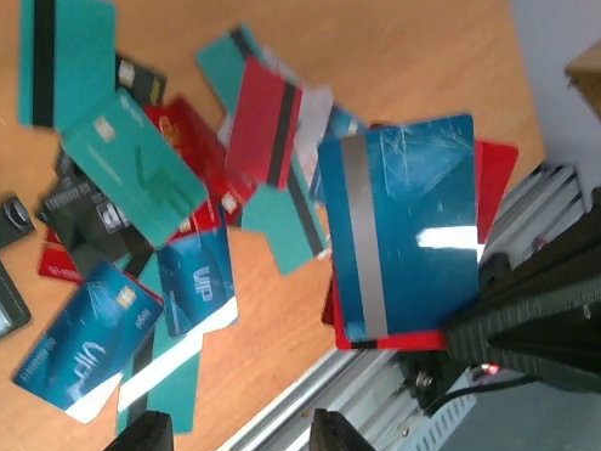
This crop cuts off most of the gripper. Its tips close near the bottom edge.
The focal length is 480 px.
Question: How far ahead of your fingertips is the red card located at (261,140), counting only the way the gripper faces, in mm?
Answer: 284 mm

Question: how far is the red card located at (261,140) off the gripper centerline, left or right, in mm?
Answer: right 12 mm

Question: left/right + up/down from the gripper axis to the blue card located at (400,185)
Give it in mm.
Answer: right 57 mm, up 24 mm

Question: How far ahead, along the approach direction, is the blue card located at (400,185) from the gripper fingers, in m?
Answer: 0.098 m

